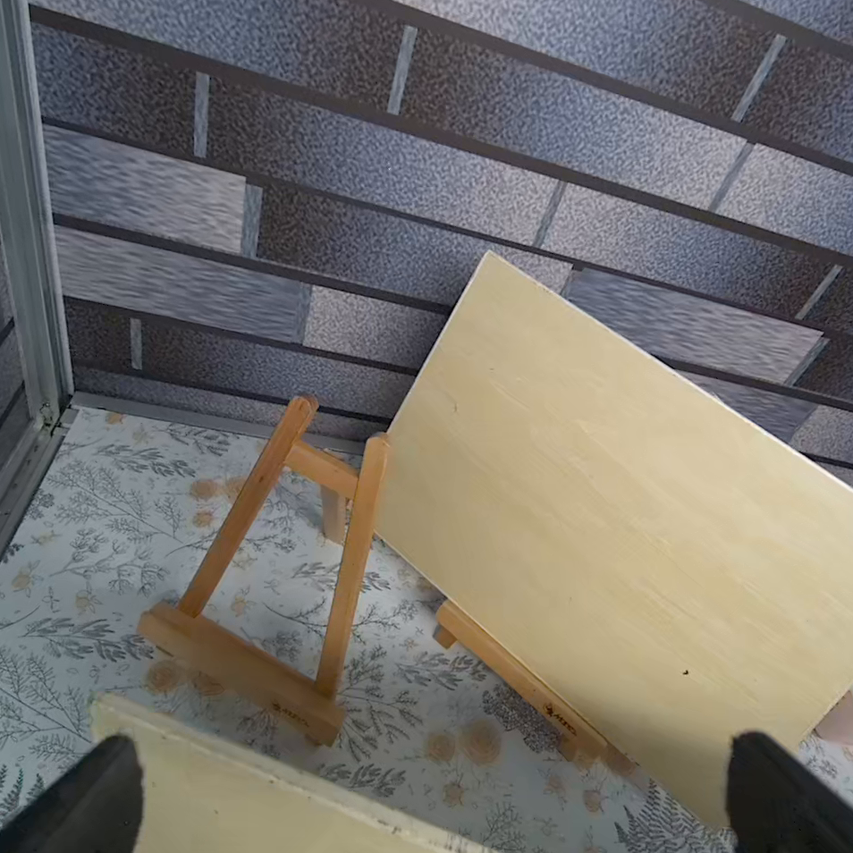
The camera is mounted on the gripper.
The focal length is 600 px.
Please check if the board seen at x=672, y=566's width goes beyond 700 millimeters. (Y/N)
Answer: N
